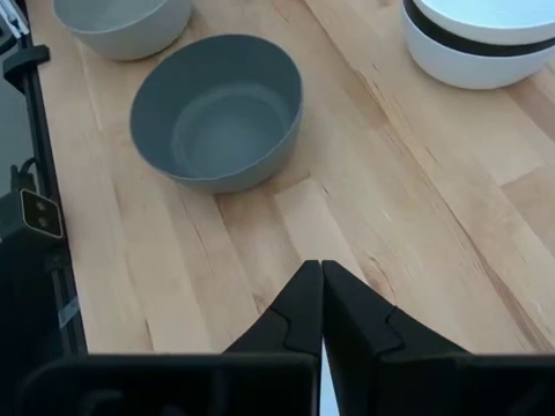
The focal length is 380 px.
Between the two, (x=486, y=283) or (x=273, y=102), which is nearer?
(x=486, y=283)

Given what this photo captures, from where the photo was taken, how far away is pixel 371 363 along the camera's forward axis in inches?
2.44

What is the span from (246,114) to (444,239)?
226mm

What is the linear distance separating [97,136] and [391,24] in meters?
0.348

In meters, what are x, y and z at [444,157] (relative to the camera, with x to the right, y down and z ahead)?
(0.152, -0.046, 0.335)

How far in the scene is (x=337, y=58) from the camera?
0.405 meters

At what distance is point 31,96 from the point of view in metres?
0.469

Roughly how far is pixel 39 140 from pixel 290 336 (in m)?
0.472

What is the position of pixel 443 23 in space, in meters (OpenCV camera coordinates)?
(0.134, -0.149, 0.298)

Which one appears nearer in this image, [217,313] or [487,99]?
[217,313]

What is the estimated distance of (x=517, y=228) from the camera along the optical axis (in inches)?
11.74

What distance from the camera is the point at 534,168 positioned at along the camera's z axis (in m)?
0.316

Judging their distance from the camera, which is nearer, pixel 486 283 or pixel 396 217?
pixel 486 283

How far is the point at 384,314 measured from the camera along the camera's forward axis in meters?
0.071

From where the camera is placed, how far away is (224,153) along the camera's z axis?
378mm

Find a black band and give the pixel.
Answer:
(501, 47)

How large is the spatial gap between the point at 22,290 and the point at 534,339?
43.9 centimetres

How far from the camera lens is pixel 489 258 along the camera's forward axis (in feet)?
0.960
